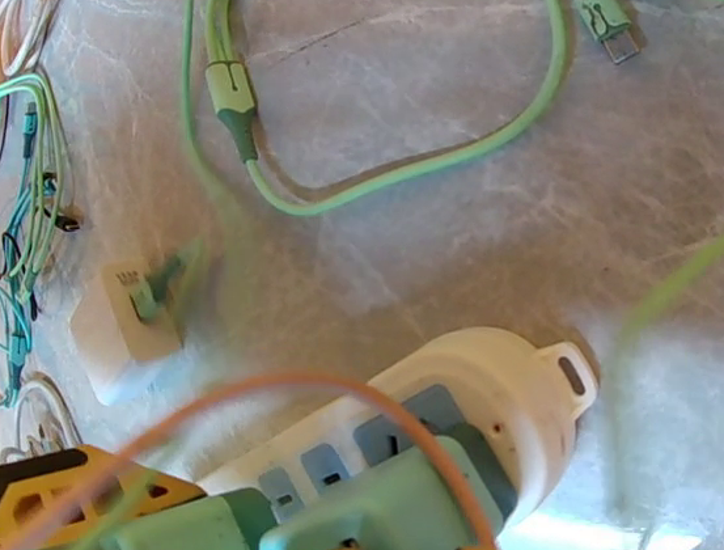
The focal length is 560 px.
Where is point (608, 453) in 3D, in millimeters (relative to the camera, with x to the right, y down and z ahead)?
(66, 49, 133)

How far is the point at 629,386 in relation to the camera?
12.9 centimetres

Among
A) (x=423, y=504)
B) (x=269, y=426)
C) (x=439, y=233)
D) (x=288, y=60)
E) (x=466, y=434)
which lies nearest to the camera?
(x=423, y=504)

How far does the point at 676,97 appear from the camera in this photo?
0.113 m

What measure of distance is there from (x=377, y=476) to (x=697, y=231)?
0.093 m

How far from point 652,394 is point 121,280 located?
8.19 inches

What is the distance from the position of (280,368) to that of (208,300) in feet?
0.148

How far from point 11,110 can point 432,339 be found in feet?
1.312

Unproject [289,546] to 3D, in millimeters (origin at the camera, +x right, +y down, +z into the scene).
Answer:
(-15, 53, 99)

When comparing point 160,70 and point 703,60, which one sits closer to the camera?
point 703,60

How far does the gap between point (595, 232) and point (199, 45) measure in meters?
0.173

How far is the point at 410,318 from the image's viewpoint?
0.165 metres

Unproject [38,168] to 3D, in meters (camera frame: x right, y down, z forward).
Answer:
(-0.208, -0.067, 0.299)

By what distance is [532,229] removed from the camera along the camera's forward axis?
0.459ft

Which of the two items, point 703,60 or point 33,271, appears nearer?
point 703,60

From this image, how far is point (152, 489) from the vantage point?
5.31 inches

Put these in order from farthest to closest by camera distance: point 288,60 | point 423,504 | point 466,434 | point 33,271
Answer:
point 33,271, point 288,60, point 466,434, point 423,504

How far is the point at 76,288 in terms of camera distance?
0.970 ft

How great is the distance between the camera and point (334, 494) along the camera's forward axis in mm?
103

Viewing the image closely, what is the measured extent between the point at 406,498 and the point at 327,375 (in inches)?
3.54

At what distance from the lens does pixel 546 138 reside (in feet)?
0.442

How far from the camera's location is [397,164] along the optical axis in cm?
16.1
